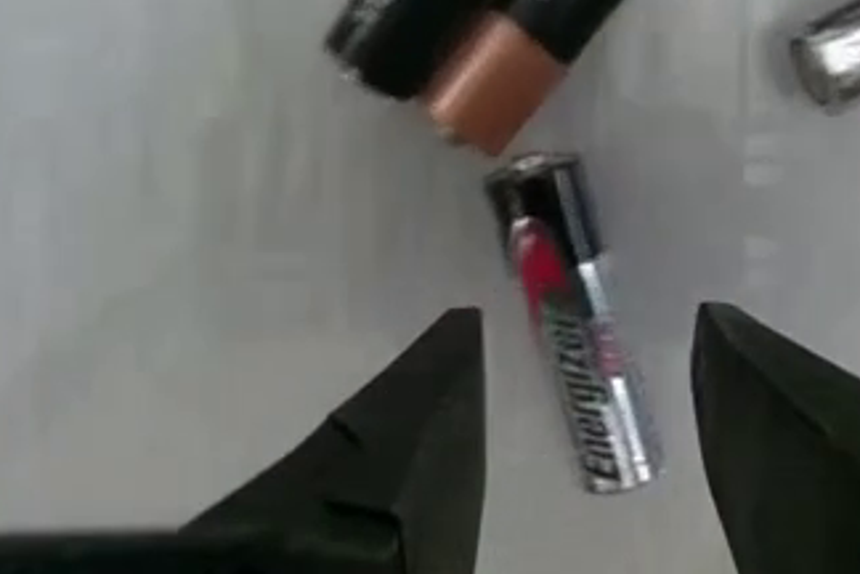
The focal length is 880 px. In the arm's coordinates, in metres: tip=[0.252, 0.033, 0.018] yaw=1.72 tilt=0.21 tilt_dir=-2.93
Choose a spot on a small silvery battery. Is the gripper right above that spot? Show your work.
Small silvery battery: at (579, 357)
Spot straight below the gripper: (588, 333)
Offset right in the image ≈ -0.001 m
Offset up in the image ≈ -0.003 m
Image right, in the arm's axes = (cos(yaw), sin(yaw)) = (cos(1.72), sin(1.72)) = (-0.149, 0.989)
Image up, in the arm's axes = (-sin(yaw), cos(yaw)) = (-0.989, -0.149)
Move = offset right * image right + offset up * image up = -0.001 * (-0.149, 0.989) + (-0.003) * (-0.989, -0.149) = (0.003, -0.001) m
Goal = tip + move = (0.252, 0.033) + (0.003, -0.001) = (0.255, 0.032) m
Distance to move = sqrt(0.003^2 + (-0.001)^2) = 0.003 m
Lined up (within 0.02 m)? 0.003 < 0.02, so yes
